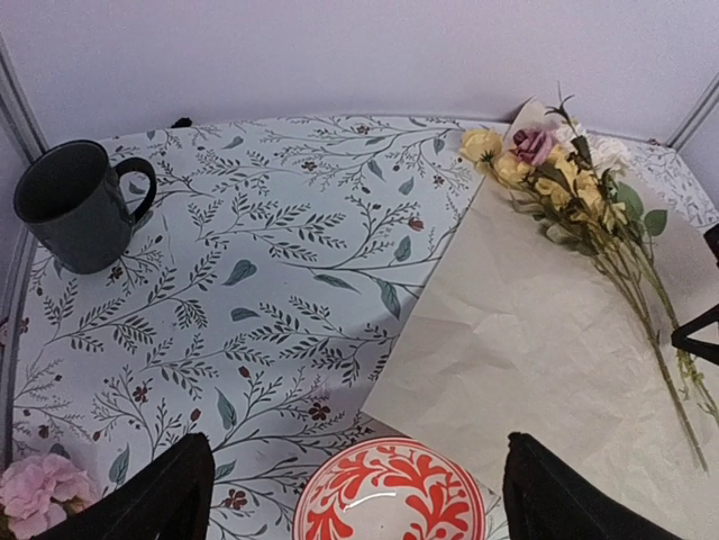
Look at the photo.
If the photo were rotated 180 degrees, which side would the paper seen at (520,340) end up on, right or left? Answer: left
If air were blown at the dark mug from the outside inward toward the photo's middle, which way would the dark mug be pushed, left or right? Answer: right
Turning the camera which way, right or left, would succeed in moving the dark mug toward the centre of the frame? Answer: left
